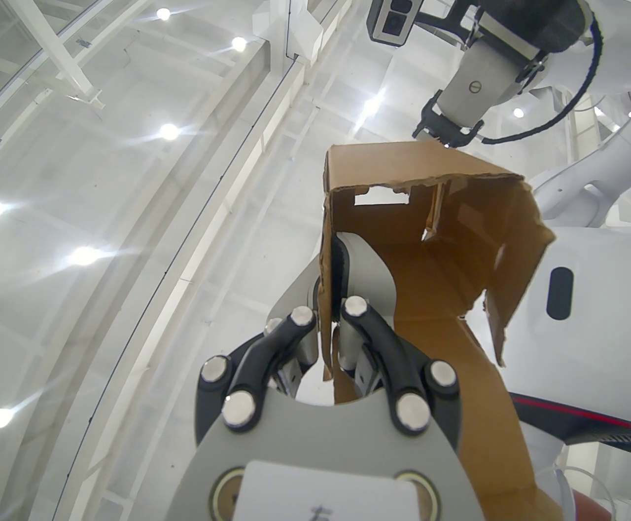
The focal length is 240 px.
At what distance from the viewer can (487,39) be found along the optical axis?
0.459 feet

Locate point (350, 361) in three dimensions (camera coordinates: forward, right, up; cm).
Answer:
(9.0, 1.0, -4.2)

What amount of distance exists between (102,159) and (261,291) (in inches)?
125.57

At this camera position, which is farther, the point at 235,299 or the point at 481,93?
the point at 235,299

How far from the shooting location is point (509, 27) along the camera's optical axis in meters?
0.12

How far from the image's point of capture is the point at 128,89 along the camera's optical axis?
3.43m

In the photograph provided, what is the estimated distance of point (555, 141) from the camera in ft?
14.18

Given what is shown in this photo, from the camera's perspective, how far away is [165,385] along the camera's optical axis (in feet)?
12.61

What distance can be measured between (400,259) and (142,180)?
180.82 inches

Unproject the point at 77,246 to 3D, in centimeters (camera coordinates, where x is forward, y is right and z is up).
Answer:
(323.3, -371.8, 4.8)

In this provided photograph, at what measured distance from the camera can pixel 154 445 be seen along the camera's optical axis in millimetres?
3677

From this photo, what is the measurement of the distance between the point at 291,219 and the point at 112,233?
9.253ft

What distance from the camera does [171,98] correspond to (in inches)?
144.61

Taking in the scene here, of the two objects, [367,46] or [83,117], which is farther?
[367,46]

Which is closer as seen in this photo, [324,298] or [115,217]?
[324,298]

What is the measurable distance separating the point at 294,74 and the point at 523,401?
5.35 metres

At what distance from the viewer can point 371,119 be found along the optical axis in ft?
14.68
